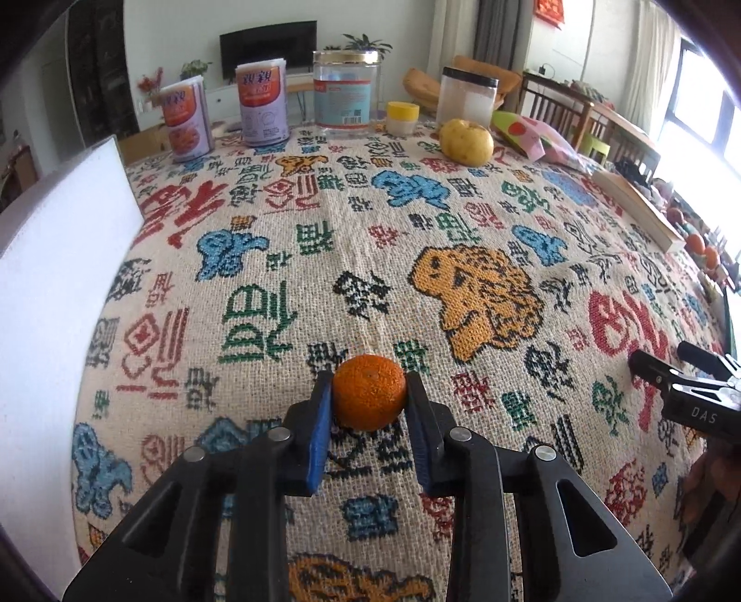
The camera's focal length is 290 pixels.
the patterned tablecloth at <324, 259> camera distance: 18.6 cm
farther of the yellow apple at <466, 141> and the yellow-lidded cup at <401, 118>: the yellow-lidded cup
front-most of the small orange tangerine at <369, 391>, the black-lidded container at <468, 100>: the small orange tangerine
